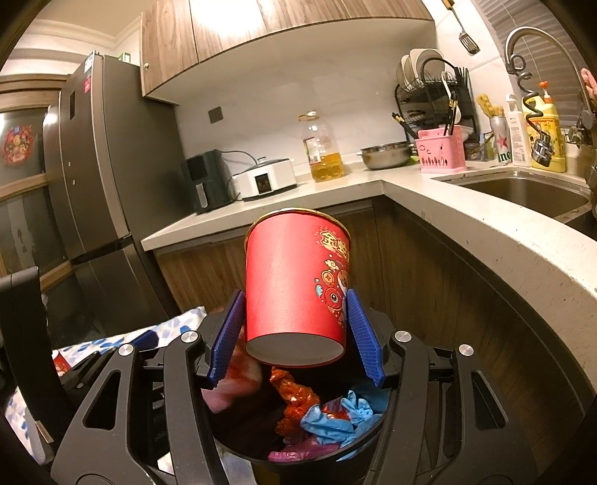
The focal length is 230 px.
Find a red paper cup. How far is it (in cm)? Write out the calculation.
Pixel: (297, 250)
Opposite edges: (246, 287), (347, 287)
Apparent size = 347 - 246 = 101 px
True size ~ 5.4 cm
Depth = focal length * true size / apparent size = 230 * 5.4 / 101 = 12.3 cm
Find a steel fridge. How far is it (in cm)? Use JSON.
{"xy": [112, 149], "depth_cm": 67.9}
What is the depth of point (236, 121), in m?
1.16
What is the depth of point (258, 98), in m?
1.11
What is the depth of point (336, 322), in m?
0.10
